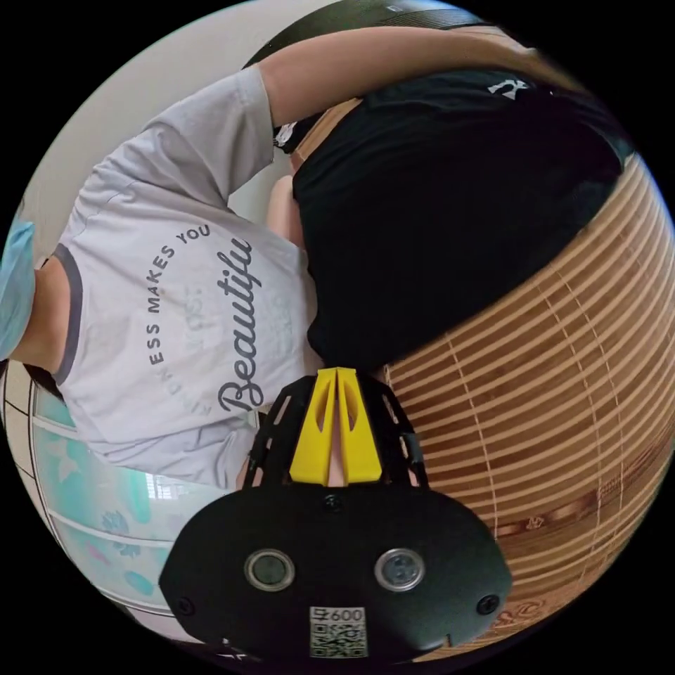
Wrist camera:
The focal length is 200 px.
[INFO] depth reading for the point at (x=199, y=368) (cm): 19.7
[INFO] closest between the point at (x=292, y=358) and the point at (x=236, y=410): point at (x=236, y=410)
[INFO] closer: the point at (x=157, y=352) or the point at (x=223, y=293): point at (x=157, y=352)
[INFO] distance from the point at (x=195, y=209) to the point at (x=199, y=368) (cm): 20.0
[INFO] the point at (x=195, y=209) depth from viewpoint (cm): 17.6
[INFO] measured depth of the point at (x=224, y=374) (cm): 21.8
